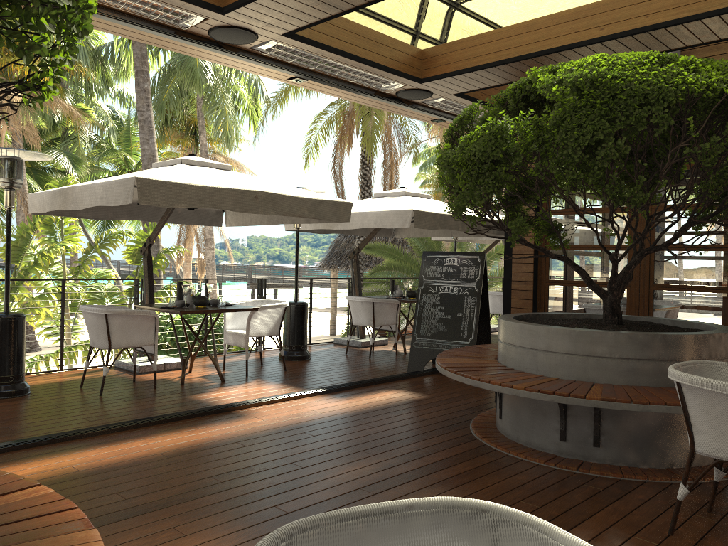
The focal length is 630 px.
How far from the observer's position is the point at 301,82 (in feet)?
20.0

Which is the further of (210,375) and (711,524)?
(210,375)

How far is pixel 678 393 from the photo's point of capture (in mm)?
3000

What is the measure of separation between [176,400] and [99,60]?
75.3 ft

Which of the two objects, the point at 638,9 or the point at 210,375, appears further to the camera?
the point at 210,375

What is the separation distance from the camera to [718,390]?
2.74m

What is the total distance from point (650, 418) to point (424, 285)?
369 centimetres

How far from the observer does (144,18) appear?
4.56 m

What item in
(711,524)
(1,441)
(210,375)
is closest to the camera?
(711,524)

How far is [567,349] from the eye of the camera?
160 inches

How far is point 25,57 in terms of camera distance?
1.14 m

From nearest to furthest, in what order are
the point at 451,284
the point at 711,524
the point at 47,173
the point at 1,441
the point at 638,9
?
the point at 711,524, the point at 1,441, the point at 638,9, the point at 451,284, the point at 47,173

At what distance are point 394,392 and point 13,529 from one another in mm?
4578

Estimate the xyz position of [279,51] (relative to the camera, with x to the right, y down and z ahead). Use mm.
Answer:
(-688, -1696, 5104)

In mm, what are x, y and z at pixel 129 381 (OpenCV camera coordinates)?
(-2341, 1204, 6300)

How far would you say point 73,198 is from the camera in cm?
571

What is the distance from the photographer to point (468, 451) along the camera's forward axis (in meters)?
4.23

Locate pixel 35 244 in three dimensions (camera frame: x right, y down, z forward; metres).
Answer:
(-6.78, -0.35, 12.99)

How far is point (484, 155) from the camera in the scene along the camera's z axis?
3740 mm

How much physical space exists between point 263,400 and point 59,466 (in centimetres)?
195

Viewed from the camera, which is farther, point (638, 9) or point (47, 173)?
point (47, 173)

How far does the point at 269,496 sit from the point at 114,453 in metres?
1.27

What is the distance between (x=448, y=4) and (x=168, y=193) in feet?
10.8
